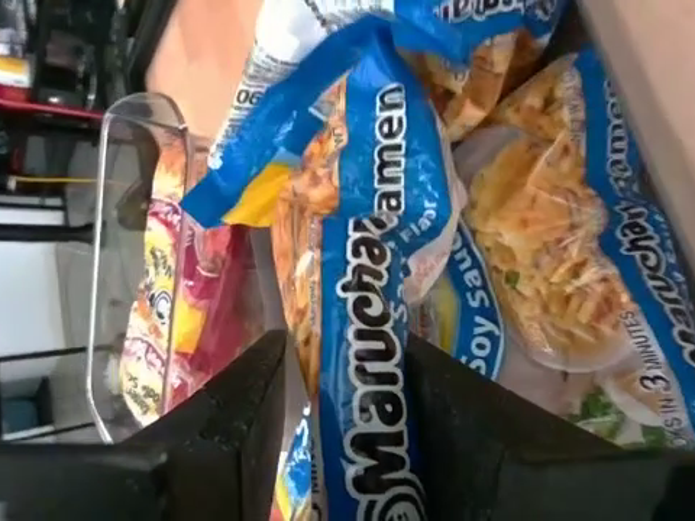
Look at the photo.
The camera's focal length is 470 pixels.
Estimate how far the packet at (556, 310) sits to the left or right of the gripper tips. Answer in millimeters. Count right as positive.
70
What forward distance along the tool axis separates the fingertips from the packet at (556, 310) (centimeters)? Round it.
3
